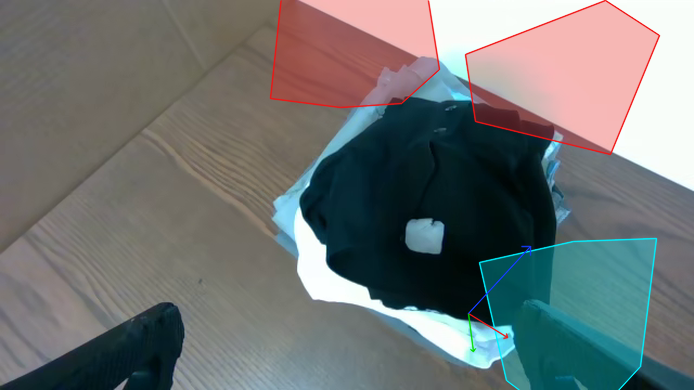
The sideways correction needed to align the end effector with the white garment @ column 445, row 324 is 8.1 centimetres right.
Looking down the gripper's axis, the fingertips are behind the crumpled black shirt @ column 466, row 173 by 19.2 centimetres.
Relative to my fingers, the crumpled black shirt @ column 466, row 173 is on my right.
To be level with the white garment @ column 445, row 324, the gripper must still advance 14.8 centimetres.
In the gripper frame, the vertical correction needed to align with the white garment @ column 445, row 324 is 15.7 centimetres down.
